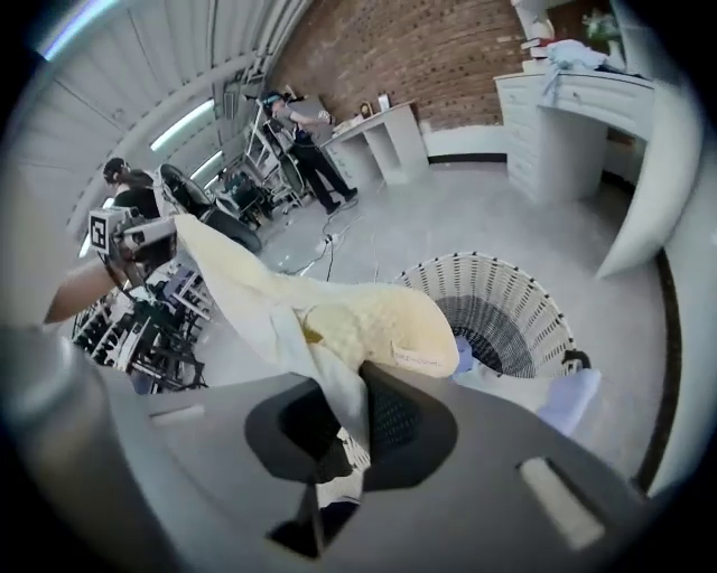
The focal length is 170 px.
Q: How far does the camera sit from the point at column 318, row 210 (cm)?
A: 231.7
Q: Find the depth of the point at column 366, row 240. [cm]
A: 126.6
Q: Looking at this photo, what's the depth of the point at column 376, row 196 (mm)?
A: 1711
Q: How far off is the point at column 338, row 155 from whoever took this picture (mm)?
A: 1882
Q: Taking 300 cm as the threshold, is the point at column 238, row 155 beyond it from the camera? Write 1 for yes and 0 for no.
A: 1
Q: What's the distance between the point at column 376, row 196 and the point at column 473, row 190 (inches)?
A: 38.1
